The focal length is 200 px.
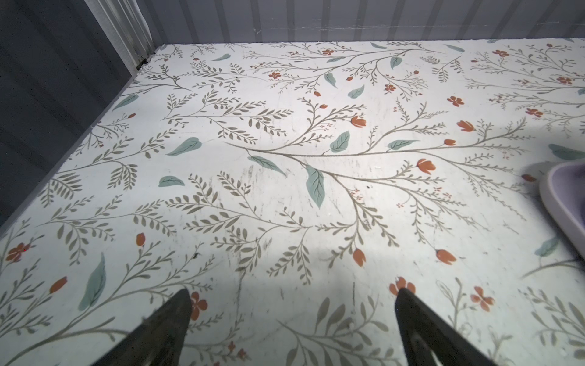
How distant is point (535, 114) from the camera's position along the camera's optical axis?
21.2 centimetres

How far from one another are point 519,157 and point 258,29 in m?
0.38

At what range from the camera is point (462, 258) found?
0.445 feet

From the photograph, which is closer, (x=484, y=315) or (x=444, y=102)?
(x=484, y=315)

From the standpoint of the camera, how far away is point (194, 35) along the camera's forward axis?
1.174ft

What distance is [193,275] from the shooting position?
134 mm

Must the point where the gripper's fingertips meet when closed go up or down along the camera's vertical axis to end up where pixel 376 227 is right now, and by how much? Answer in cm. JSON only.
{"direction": "up", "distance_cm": 2.1}

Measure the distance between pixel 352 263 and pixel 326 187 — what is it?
0.191ft

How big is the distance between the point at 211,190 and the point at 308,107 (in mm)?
132

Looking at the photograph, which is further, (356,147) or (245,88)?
(245,88)

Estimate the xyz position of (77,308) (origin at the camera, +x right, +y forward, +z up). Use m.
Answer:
(-0.132, 0.125, -0.072)

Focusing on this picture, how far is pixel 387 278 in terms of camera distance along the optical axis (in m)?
0.13

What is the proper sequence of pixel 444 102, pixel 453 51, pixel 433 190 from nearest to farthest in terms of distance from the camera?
pixel 433 190 < pixel 444 102 < pixel 453 51

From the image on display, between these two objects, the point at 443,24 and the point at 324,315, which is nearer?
the point at 324,315

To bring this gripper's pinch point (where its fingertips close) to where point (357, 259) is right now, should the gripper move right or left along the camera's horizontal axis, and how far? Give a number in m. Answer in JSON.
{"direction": "right", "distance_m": 0.044}

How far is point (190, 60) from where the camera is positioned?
0.29 metres

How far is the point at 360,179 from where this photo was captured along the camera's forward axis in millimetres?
173

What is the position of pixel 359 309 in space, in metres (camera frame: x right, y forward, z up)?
(0.039, 0.121, -0.070)

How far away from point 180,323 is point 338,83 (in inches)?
10.18

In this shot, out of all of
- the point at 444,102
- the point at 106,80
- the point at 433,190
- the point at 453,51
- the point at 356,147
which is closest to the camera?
the point at 433,190

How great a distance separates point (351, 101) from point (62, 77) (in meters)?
0.36

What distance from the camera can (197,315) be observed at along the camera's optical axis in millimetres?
122

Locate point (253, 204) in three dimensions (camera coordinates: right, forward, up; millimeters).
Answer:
(-31, 162, -16)

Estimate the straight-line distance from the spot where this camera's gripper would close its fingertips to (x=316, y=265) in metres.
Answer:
0.04

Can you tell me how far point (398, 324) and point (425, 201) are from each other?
9.9cm

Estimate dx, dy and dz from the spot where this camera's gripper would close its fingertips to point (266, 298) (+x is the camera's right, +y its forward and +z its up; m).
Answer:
(-0.016, 0.031, -0.015)

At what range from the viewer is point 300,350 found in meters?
0.11
